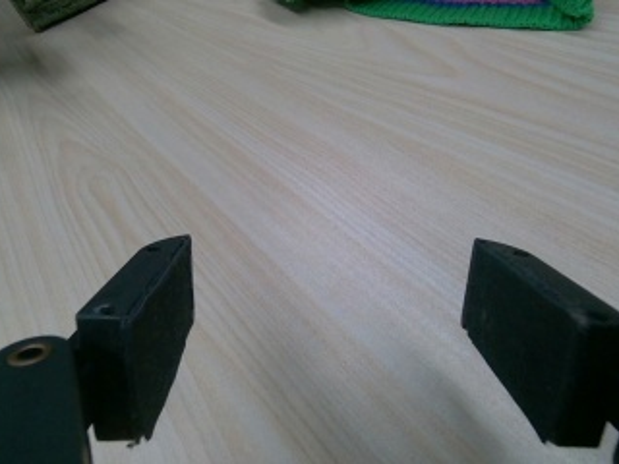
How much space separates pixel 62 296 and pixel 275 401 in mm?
102

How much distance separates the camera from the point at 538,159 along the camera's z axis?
0.164m

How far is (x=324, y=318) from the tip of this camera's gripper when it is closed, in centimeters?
3.3

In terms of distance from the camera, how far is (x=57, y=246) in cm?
18.5

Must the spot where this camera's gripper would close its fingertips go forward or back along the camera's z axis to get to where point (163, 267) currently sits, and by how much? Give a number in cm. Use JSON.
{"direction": "back", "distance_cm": 3.2}

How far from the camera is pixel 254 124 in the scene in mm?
214

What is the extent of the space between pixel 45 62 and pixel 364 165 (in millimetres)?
294

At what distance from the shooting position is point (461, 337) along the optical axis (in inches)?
5.00

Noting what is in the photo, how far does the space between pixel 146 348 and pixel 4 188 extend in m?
0.212

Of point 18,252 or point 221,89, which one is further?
point 221,89

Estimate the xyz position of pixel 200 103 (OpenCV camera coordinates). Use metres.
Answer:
(-0.063, -0.074, 0.238)

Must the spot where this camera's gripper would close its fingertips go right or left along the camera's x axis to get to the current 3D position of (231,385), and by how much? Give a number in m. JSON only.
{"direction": "left", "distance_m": 0.027}

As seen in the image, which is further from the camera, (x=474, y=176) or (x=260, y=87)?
(x=260, y=87)

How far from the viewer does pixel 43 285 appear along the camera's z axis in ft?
0.563

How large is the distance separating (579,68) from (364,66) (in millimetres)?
98

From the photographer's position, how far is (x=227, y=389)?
130 millimetres

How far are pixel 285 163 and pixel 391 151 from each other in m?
0.047

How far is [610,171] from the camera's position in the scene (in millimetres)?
154

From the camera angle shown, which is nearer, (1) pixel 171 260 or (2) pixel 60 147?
(1) pixel 171 260

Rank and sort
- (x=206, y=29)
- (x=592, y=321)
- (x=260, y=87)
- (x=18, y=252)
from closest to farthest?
1. (x=592, y=321)
2. (x=18, y=252)
3. (x=260, y=87)
4. (x=206, y=29)

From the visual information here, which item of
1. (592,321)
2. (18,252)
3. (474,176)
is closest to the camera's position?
(592,321)

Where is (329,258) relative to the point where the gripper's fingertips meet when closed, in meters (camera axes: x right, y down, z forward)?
(0.004, 0.001, 0.041)

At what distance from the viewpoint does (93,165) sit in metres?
0.220

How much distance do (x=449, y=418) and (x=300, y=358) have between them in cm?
4.5

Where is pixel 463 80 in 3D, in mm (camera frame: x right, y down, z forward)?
(73, -72, 204)

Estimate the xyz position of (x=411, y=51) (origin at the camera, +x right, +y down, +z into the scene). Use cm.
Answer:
(5.4, -9.7, 22.9)

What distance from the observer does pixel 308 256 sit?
0.156 meters
